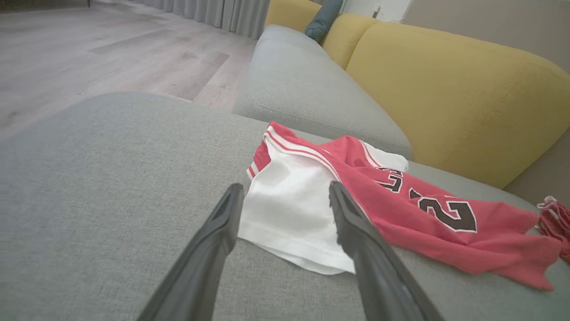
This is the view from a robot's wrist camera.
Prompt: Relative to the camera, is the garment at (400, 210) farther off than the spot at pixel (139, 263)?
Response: Yes

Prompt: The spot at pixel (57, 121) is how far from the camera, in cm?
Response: 25.8 centimeters

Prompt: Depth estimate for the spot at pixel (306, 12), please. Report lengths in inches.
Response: 91.0 inches

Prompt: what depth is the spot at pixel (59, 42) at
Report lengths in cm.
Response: 125.4 centimeters

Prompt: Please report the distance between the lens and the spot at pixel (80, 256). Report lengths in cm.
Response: 14.9 centimeters

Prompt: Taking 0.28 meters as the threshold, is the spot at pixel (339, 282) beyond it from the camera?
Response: No

